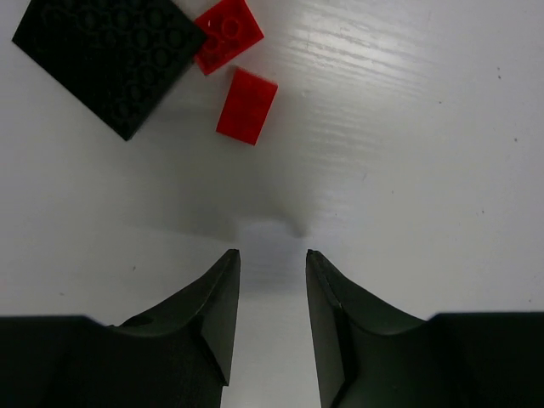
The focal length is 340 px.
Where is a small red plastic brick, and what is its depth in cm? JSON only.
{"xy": [252, 93], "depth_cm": 12.4}
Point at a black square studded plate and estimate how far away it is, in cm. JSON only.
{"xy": [117, 53], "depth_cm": 11.2}
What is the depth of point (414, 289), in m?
0.181
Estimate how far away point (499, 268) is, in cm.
17.8
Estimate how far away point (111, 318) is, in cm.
17.6
